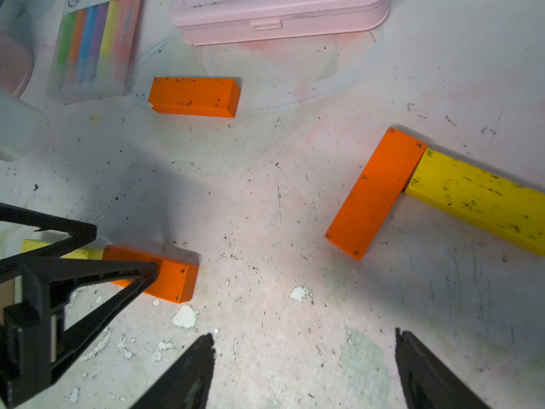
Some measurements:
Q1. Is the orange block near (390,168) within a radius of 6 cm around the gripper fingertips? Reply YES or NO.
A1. NO

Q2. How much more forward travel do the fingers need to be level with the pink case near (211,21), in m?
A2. 0.192 m

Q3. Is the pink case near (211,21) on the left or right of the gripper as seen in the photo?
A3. Left

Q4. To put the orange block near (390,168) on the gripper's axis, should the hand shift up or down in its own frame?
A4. Up

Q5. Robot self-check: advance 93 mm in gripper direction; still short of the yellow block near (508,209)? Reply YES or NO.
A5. NO

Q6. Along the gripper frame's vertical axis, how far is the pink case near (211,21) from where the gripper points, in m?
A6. Up 0.138 m

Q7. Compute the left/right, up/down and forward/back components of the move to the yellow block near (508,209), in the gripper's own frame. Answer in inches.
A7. Right 5.0 in / up 1.1 in / forward 2.5 in

